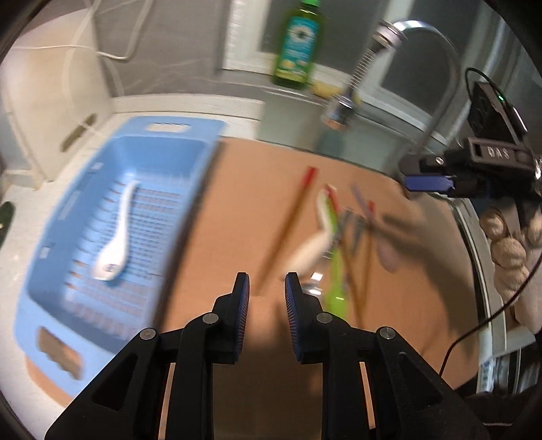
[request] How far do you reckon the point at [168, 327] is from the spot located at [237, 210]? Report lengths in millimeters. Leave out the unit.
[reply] 159
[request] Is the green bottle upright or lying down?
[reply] Standing upright
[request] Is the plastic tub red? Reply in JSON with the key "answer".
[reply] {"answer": "no"}
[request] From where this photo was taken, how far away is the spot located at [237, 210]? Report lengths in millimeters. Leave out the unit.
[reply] 259
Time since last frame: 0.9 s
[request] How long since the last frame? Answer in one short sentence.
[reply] It has been 0.9 s since the last frame.
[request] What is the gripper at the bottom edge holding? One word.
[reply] Nothing
